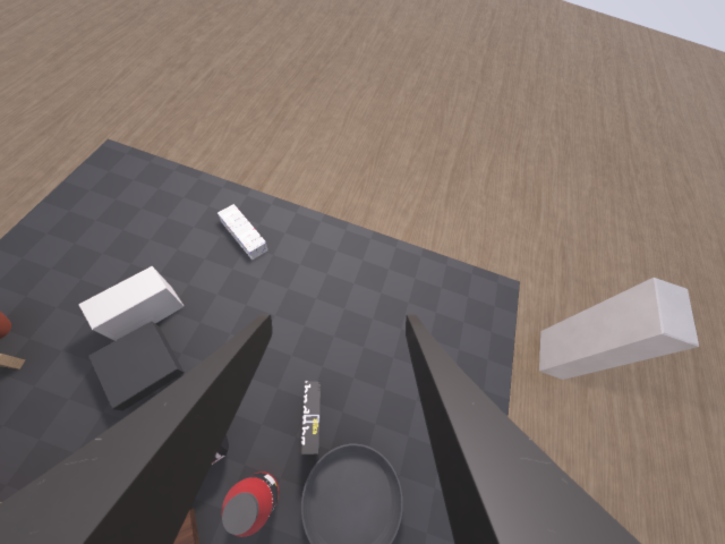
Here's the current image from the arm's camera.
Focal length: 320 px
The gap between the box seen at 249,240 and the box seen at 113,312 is 12 centimetres.
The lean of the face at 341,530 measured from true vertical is 90 degrees.
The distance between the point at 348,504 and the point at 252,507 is 15 centimetres.
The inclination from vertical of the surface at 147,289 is 89 degrees.
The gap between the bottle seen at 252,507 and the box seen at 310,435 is 4 centimetres.
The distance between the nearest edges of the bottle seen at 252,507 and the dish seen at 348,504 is 3 centimetres.
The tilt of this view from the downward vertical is 28 degrees.
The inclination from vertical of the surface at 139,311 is 0 degrees.
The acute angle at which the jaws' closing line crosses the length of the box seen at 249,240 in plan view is 49 degrees.
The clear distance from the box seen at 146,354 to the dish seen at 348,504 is 22 centimetres.
